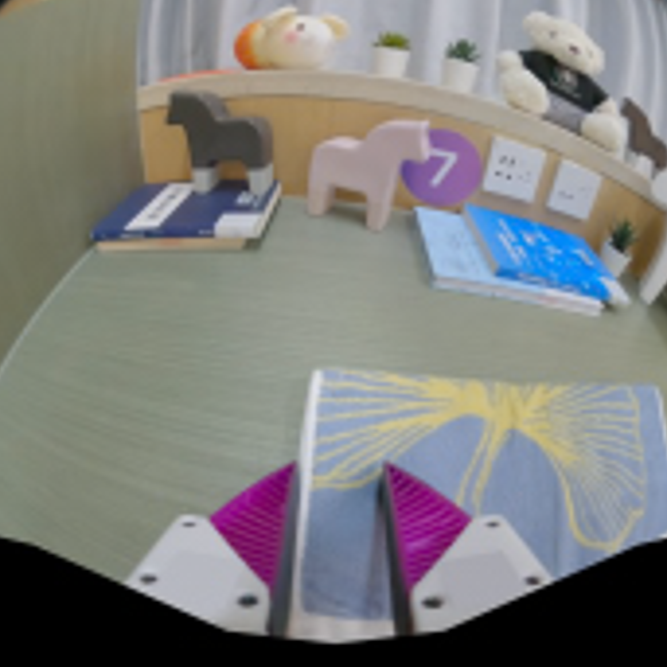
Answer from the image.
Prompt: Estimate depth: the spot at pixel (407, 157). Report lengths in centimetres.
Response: Approximately 34.1 centimetres.

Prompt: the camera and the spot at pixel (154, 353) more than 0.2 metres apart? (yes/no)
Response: Yes.

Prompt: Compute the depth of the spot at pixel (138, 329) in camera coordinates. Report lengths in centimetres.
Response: Approximately 27.3 centimetres.

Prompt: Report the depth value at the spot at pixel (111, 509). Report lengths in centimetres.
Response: Approximately 16.1 centimetres.

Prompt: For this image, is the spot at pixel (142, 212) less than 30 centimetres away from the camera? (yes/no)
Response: No.

